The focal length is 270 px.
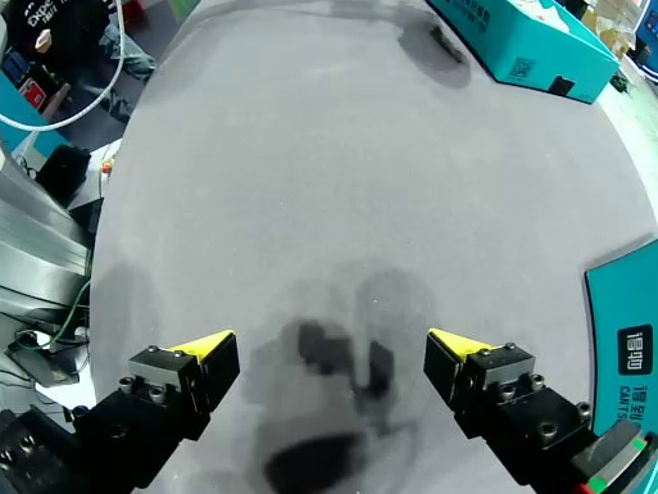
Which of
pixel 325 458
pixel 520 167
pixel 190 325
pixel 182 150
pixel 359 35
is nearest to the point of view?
pixel 325 458

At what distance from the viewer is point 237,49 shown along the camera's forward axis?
37.4 cm

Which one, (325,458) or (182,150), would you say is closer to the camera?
(325,458)

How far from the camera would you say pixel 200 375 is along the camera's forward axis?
0.080 metres

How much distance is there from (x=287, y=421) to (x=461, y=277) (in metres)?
0.210

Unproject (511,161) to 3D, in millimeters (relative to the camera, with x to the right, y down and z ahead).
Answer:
(229, -106, 274)

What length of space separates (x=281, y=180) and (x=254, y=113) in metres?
0.118

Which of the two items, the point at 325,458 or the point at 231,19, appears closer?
the point at 325,458

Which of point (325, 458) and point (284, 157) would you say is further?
point (284, 157)

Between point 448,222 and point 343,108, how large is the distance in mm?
188

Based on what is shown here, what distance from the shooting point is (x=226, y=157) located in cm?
29.6

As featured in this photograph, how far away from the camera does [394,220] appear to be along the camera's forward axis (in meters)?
0.260

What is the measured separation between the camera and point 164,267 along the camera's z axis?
259mm

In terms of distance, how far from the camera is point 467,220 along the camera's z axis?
0.837ft

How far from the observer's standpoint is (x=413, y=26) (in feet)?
1.232

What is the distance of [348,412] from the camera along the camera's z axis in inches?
8.21

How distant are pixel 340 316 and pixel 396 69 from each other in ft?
1.134

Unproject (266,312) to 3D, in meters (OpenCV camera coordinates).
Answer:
(-0.058, 0.060, 0.240)

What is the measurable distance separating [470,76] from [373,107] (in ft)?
0.626

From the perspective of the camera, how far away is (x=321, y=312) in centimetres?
23.8

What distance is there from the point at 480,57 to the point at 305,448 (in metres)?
0.605

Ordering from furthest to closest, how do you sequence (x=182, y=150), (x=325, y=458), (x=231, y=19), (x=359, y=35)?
1. (x=231, y=19)
2. (x=359, y=35)
3. (x=182, y=150)
4. (x=325, y=458)

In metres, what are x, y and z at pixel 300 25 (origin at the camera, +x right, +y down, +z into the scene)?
(-0.055, -0.420, 0.388)
